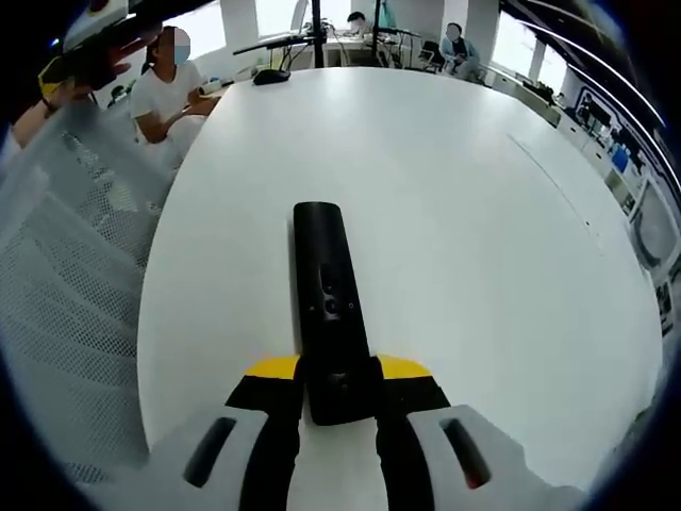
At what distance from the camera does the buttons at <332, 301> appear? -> 12.3cm
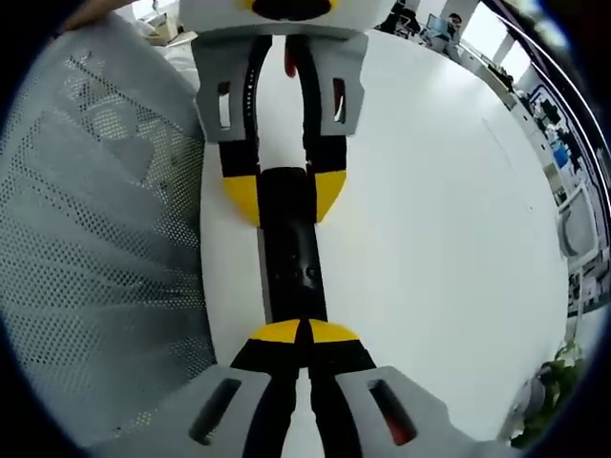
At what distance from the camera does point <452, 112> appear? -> 24.9cm
